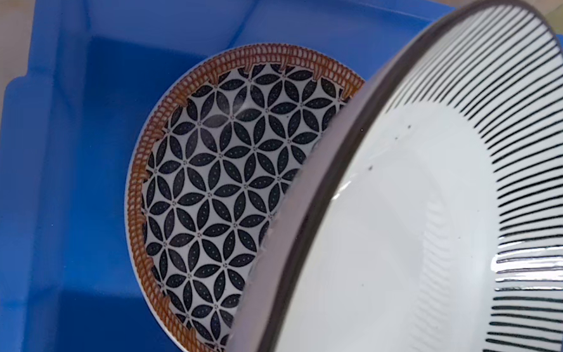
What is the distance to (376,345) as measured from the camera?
15.9 centimetres

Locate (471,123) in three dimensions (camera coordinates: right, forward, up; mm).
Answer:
(65, 165, 16)

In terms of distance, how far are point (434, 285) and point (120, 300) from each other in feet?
0.614

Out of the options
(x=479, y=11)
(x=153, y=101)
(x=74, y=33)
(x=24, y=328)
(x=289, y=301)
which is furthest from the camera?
(x=153, y=101)

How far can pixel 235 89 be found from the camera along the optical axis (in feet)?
0.905

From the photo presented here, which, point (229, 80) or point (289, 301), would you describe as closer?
point (289, 301)

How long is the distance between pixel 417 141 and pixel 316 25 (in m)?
0.134

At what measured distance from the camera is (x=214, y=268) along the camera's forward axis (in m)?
0.267

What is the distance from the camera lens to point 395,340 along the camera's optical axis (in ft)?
0.548

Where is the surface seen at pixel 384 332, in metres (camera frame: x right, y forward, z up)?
(0.037, 0.162, -0.054)

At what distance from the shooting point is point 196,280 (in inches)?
10.27

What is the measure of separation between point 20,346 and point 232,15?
0.198 metres

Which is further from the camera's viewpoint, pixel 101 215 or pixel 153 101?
pixel 153 101

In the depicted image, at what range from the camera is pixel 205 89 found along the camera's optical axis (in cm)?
26.6

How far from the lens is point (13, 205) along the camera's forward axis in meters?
0.167

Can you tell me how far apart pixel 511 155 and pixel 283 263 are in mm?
136

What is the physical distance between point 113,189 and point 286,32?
0.145m

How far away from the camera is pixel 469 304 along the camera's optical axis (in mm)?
198

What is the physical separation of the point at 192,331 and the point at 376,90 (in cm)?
19.2

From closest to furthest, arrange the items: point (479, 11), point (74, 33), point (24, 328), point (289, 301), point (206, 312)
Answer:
point (289, 301) → point (479, 11) → point (24, 328) → point (74, 33) → point (206, 312)

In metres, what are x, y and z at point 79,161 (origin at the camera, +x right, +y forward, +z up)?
(-0.133, 0.263, 0.009)

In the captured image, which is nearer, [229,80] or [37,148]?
[37,148]

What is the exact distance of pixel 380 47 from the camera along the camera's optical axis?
0.291 metres
